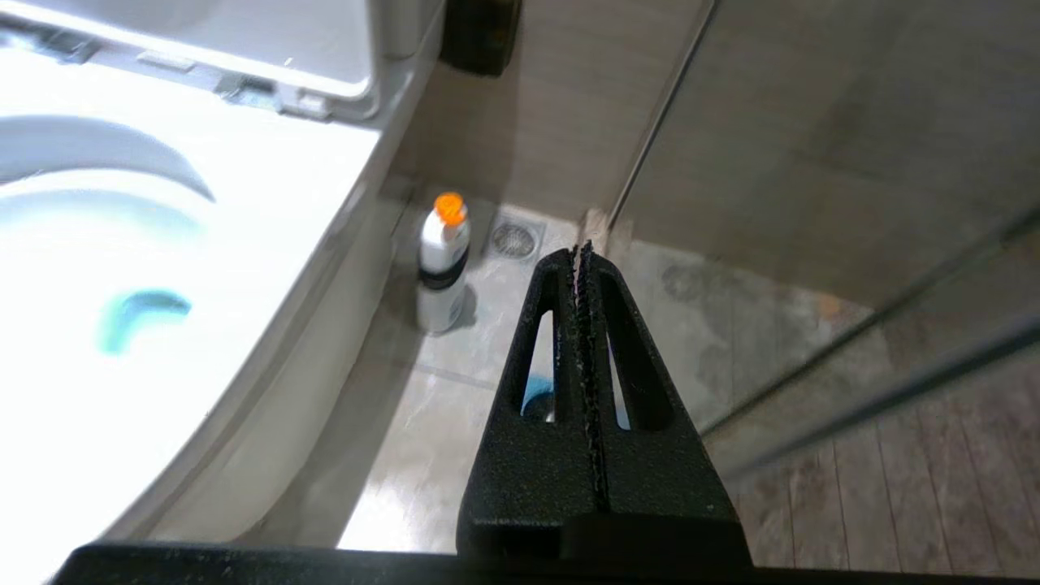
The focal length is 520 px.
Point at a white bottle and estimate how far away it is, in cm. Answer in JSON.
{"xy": [445, 228], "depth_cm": 62.9}
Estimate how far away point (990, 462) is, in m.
0.857
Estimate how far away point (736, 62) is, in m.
0.675
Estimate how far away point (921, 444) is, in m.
0.857
